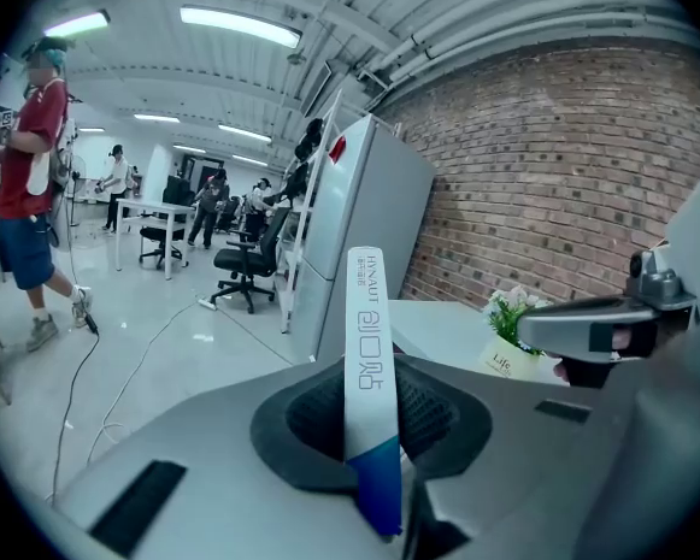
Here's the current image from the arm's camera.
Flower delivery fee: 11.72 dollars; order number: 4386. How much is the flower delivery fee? The flower delivery fee is 11.72 dollars.
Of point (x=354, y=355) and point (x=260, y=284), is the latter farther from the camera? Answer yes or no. Yes
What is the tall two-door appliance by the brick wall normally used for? It looks like a refrigerator, which is normally used to keep food and drinks cold.
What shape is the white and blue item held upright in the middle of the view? Long, narrow and rectangular
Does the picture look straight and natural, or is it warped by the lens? It is warped by a wide fisheye-style lens, with curved lines and dark corners.
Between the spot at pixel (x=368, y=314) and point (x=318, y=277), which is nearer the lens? The spot at pixel (x=368, y=314)
